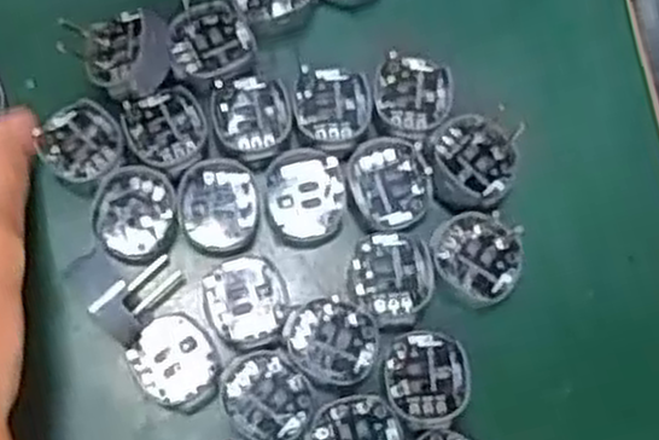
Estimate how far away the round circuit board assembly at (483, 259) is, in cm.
29.2
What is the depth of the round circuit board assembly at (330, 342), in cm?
28.8
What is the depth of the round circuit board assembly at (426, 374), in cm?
28.3
